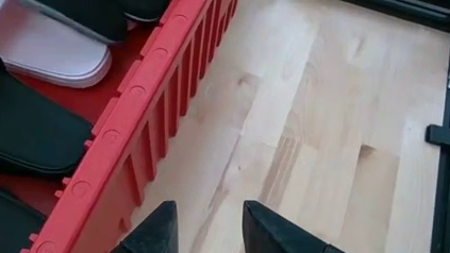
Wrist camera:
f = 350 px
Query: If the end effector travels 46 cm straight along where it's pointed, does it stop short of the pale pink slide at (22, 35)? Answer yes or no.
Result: No
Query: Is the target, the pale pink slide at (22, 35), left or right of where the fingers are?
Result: left
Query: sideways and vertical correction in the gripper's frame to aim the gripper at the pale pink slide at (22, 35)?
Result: 20.4 cm to the left and 4.8 cm up
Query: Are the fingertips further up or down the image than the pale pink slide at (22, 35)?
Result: Down
